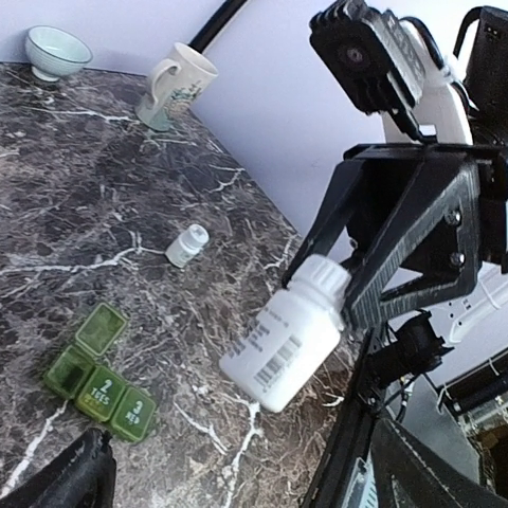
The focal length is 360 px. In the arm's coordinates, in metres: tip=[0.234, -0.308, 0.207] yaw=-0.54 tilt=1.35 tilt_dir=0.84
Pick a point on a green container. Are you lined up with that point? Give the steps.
Green container: at (103, 391)
Spot straight below the gripper: (60, 501)
Error right in the image ≈ 0.006 m
Error up in the image ≈ 0.087 m
Image right, in the arm's axes = (cos(yaw), sin(yaw)) = (cos(-0.54), sin(-0.54)) = (0.858, -0.514)
Image up, in the arm's axes = (-sin(yaw), cos(yaw)) = (0.514, 0.858)
Move = error right × image right + error up × image up = 0.006 × (0.858, -0.514) + 0.087 × (0.514, 0.858) = (0.050, 0.072) m
New position = tip + move = (0.234, -0.308) + (0.050, 0.072) = (0.284, -0.236) m
Length of the move = √(0.050² + 0.072²) = 0.088 m
Lined up (within 0.02 m)? 0.088 ≥ 0.02, so no
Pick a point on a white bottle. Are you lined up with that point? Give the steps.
White bottle: at (298, 327)
Spot straight below the gripper: (60, 501)
Error right in the image ≈ 0.017 m
Error up in the image ≈ 0.046 m
Image right, in the arm's axes = (cos(yaw), sin(yaw)) = (cos(-0.54), sin(-0.54)) = (0.858, -0.514)
Image up, in the arm's axes = (-sin(yaw), cos(yaw)) = (0.514, 0.858)
Move = error right × image right + error up × image up = 0.017 × (0.858, -0.514) + 0.046 × (0.514, 0.858) = (0.038, 0.031) m
New position = tip + move = (0.234, -0.308) + (0.038, 0.031) = (0.272, -0.277) m
Length of the move = √(0.038² + 0.031²) = 0.049 m
Lined up (within 0.02 m)? 0.049 ≥ 0.02, so no
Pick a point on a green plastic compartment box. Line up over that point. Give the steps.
Green plastic compartment box: at (105, 323)
Spot straight below the gripper: (60, 501)
Error right in the image ≈ -0.010 m (measured in the arm's xy plane; from this camera angle, the point appears right of the landing spot)
Error up in the image ≈ 0.136 m
Image right, in the arm's axes = (cos(yaw), sin(yaw)) = (cos(-0.54), sin(-0.54)) = (0.858, -0.514)
Image up, in the arm's axes = (-sin(yaw), cos(yaw)) = (0.514, 0.858)
Move = error right × image right + error up × image up = -0.010 × (0.858, -0.514) + 0.136 × (0.514, 0.858) = (0.061, 0.122) m
New position = tip + move = (0.234, -0.308) + (0.061, 0.122) = (0.295, -0.186) m
Length of the move = √(0.061² + 0.122²) = 0.136 m
Already lined up (within 0.02 m)? 0.136 ≥ 0.02, so no
